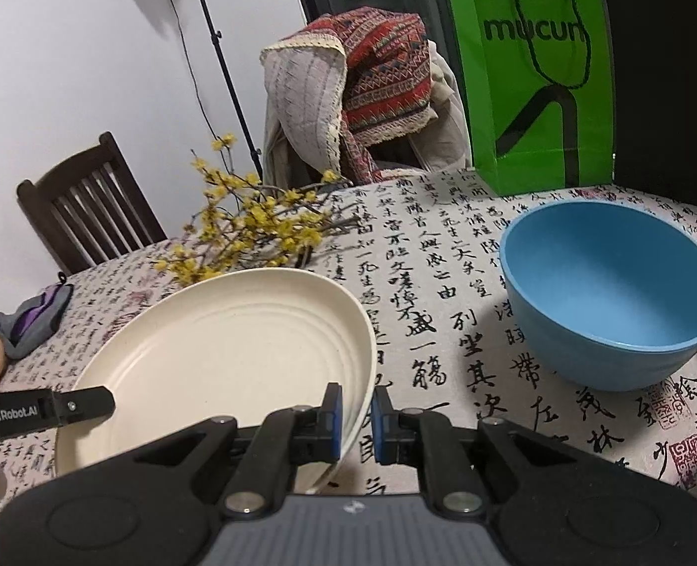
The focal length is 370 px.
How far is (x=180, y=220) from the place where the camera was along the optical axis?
1.345m

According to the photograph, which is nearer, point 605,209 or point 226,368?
point 226,368

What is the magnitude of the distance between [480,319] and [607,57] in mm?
357

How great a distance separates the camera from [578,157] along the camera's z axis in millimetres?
377

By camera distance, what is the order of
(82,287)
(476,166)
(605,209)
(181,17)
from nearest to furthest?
(605,209) → (476,166) → (82,287) → (181,17)

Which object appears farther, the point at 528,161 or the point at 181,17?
the point at 181,17

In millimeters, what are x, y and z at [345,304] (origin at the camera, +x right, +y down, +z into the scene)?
(-2, 11, 189)

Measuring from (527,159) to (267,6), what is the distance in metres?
1.542

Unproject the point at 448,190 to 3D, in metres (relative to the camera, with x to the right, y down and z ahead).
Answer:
(0.128, -0.120, 0.456)

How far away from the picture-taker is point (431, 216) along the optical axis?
0.410 m

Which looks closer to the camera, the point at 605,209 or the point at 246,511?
the point at 246,511

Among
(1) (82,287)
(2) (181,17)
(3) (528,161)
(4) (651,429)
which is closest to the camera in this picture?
(4) (651,429)

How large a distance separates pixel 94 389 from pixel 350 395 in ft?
0.488

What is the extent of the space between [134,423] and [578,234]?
1.056ft

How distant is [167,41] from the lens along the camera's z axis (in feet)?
4.202

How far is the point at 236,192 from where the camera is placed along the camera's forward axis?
373 millimetres

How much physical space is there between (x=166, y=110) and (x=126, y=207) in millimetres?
604

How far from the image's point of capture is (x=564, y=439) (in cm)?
17.2

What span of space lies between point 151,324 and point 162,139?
4.429 feet

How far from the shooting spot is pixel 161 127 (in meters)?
1.261

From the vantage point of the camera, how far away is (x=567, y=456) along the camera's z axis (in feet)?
0.202

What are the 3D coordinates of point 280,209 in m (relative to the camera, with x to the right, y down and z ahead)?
(-0.075, -0.081, 0.398)

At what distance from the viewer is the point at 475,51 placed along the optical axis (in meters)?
0.339
